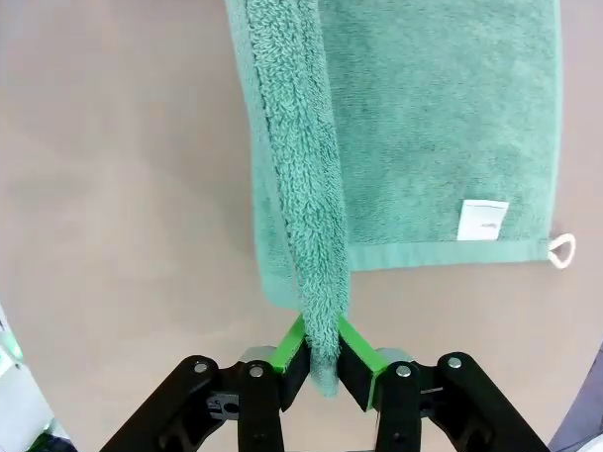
The actual distance between the towel at (x=427, y=130) and the surface at (x=365, y=117) is close to 1.5 inches.
In this image, the depth of the towel at (x=427, y=130) is roughly 8.0 inches.
In the comparison between the surface at (x=516, y=63) and the surface at (x=35, y=276), the closer to the camera is the surface at (x=516, y=63).
